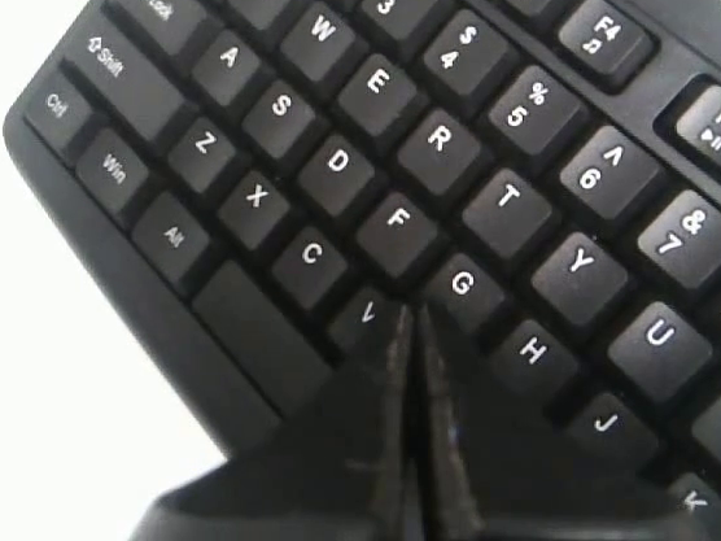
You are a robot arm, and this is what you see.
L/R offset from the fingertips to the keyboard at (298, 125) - 2.6 centimetres to the left.
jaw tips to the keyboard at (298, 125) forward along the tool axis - 4.3 centimetres.
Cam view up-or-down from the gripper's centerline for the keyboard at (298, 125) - Up.
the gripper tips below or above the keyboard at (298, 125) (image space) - Below.
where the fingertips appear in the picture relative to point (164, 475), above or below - Above.
